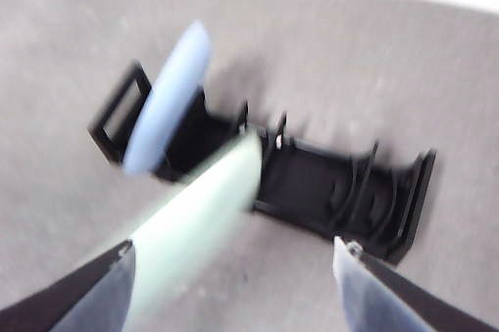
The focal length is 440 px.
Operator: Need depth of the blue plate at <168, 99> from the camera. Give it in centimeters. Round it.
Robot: 45 cm
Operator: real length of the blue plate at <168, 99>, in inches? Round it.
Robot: 7 in
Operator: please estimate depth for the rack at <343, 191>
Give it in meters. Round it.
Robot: 0.55 m
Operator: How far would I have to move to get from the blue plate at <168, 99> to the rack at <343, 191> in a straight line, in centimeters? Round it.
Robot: 25 cm
